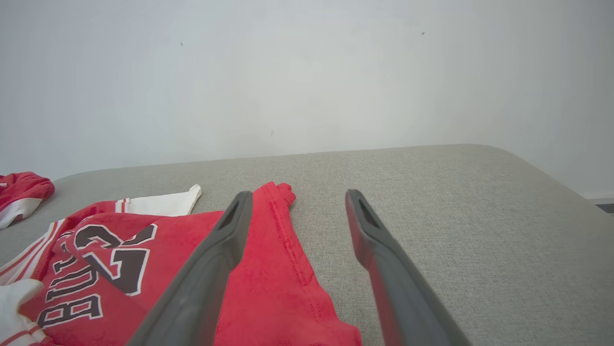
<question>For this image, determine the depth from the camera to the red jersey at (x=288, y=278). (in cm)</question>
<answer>21.5 centimetres.</answer>
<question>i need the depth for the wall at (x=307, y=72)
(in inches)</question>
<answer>22.6 inches.</answer>
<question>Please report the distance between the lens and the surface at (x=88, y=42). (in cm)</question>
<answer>58.0 centimetres.</answer>
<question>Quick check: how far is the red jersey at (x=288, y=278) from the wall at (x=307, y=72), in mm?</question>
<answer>520 millimetres.</answer>
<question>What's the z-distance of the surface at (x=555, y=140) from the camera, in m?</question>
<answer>0.585 metres.</answer>
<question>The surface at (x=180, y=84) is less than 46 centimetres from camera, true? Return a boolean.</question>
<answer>False</answer>
